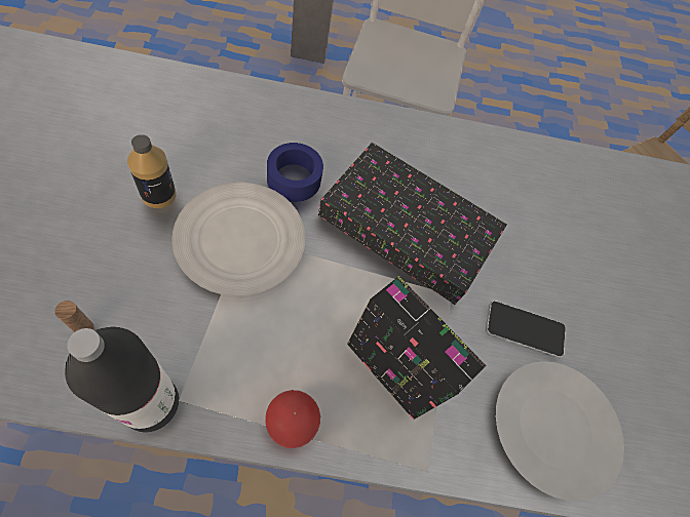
depth reading for the box @ 412,222: 89.7 centimetres
depth diff the point at 418,265 - the bottle @ 120,378: 36.0 centimetres
the plate @ 238,239 distance from lens: 88.3 centimetres
range to the point at 377,282: 89.0 centimetres
depth at the point at 466,256: 87.9 centimetres
